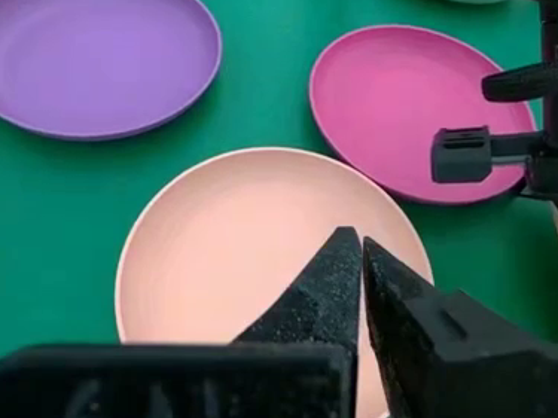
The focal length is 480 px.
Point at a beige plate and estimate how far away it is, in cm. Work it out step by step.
Position in the image: (232, 228)
Edges: (116, 281), (390, 198)
Apparent span = sqrt((390 - 116)^2 + (281 - 198)^2) = 286 px
Actual span ≈ 18.4 cm
Depth = focal length * actual span / apparent span = 480 * 18.4 / 286 = 30.9 cm
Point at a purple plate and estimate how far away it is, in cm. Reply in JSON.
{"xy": [90, 45], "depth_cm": 39.7}
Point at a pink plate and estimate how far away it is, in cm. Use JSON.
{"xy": [398, 75], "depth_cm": 44.5}
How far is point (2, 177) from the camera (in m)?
0.32
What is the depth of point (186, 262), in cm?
30.4
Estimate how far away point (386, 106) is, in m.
0.42
